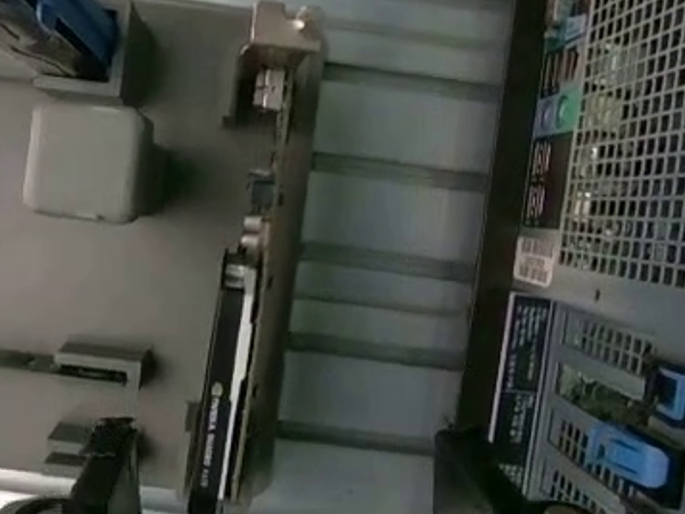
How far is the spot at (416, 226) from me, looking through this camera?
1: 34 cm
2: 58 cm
1: 34 cm
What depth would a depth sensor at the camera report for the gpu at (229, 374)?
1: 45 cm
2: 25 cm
2: 25 cm
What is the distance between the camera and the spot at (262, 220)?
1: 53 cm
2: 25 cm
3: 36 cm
2: 25 cm
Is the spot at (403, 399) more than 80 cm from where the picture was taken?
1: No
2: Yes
1: No
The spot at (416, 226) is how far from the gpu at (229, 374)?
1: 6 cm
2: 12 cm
2: 12 cm
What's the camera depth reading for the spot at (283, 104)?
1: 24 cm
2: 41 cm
1: 24 cm
